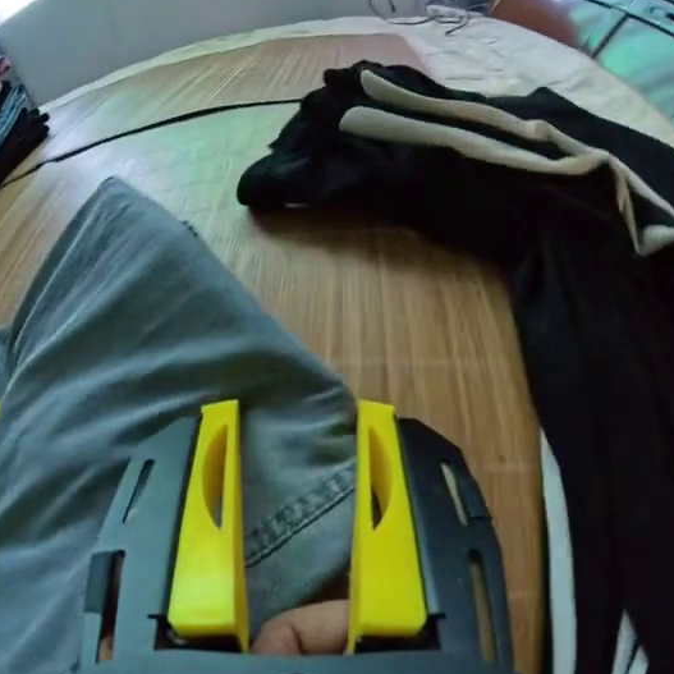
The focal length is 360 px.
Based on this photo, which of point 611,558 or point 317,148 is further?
point 317,148

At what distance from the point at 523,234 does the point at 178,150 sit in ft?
1.554

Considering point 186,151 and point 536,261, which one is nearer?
point 536,261

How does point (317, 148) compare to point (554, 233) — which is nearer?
point (554, 233)

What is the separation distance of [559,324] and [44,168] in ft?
3.009

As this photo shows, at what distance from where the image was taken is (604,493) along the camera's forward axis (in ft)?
0.525

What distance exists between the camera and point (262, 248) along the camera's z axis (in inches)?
12.72

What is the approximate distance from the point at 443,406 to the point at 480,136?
0.240 meters

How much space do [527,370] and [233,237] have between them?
279 millimetres

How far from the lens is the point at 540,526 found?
173 millimetres

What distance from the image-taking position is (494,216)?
0.923ft

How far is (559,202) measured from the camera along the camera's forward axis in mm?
253

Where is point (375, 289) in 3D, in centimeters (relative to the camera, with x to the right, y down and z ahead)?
(3.0, -3.8, 28.6)

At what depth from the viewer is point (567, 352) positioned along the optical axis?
0.210 metres

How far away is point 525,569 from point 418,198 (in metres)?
0.289

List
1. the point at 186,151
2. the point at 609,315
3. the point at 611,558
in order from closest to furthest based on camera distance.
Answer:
the point at 611,558 < the point at 609,315 < the point at 186,151

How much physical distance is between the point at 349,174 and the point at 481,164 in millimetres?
113

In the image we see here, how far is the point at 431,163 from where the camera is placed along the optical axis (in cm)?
29.4

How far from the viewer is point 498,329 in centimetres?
26.0

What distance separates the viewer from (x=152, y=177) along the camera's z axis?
43.8 cm

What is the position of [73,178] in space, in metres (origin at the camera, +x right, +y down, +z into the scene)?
(-0.439, -0.304, 0.501)

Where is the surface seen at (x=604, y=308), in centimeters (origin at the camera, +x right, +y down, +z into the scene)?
(18.4, -3.0, 21.4)

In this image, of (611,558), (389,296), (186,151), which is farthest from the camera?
(186,151)
